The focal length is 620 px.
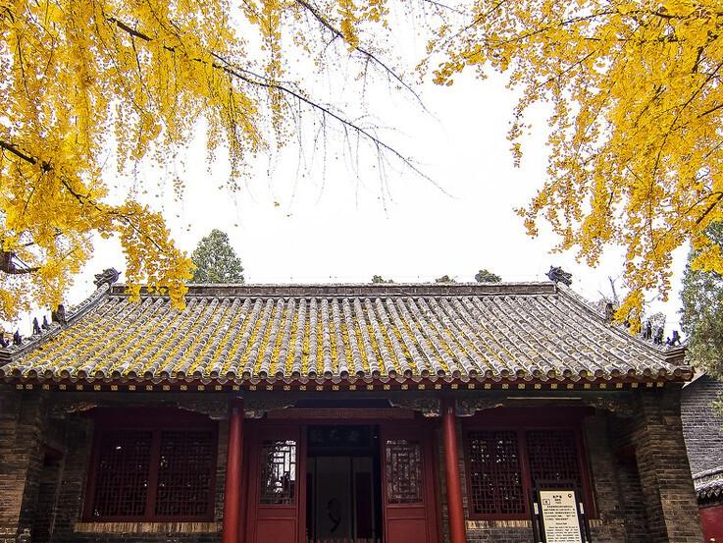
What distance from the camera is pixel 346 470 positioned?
43.1 ft

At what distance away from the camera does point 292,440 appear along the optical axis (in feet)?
32.0

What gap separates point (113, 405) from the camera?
29.3ft

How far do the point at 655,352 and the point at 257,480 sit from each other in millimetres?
6439

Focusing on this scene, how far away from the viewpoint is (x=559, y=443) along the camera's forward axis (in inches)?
396

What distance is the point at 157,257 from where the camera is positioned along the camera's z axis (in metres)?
5.36

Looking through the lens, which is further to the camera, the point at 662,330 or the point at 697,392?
the point at 697,392

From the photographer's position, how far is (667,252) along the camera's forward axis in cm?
704

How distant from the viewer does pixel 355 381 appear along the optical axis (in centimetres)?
852

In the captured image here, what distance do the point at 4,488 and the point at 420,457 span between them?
6055mm

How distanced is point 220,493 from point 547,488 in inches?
195

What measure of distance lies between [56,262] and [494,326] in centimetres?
771

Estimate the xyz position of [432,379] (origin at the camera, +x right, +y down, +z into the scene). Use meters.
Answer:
(0.96, 1.49, 8.55)

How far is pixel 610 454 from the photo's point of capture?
32.5ft

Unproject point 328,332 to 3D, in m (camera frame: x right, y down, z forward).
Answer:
(-0.63, 1.13, 11.32)

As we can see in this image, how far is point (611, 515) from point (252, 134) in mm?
8140

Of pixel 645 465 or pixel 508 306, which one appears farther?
pixel 508 306

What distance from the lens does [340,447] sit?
10.4 m

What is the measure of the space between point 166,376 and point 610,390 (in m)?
6.42

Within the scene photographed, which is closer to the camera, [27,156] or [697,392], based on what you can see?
[27,156]

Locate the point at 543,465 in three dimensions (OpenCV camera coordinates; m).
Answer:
(2.87, 3.09, 9.89)

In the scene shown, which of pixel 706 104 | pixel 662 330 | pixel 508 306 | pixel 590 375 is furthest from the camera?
pixel 508 306

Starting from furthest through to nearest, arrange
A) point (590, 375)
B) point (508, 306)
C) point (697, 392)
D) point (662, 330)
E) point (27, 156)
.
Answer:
point (697, 392) > point (508, 306) > point (662, 330) > point (590, 375) > point (27, 156)
